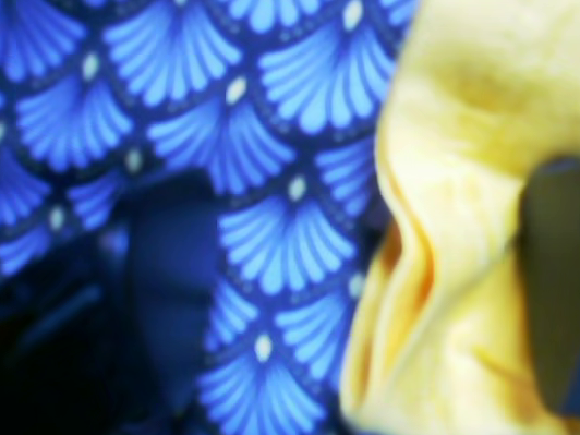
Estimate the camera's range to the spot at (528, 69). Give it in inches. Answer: 4.1 in
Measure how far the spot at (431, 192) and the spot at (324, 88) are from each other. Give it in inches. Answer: 1.2 in
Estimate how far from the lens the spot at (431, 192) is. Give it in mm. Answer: 110 mm
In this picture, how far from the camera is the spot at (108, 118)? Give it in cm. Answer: 13.9 cm
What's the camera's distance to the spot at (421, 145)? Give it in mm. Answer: 113 mm
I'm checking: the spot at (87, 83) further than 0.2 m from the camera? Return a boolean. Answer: false
